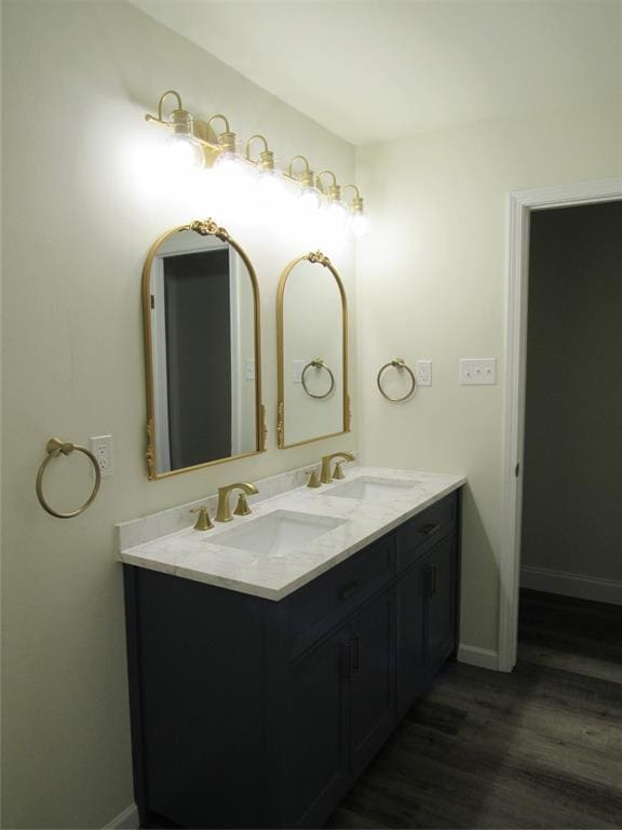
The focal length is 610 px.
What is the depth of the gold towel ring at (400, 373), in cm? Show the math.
Opposite edges: (397, 358), (396, 404)
Actual span ≈ 21.7 cm
Span in the image = √((397 - 396)² + (404 - 358)²) = 46 px
Distance from the camera = focal length × actual span / span in the image = 610 × 21.7 / 46 = 287.8 cm
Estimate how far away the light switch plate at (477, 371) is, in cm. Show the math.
Opposite edges: (459, 371), (496, 371)
Actual span ≈ 16.5 cm
Span in the image = 496 - 459 = 37 px
Distance from the camera = focal length × actual span / span in the image = 610 × 16.5 / 37 = 272.0 cm
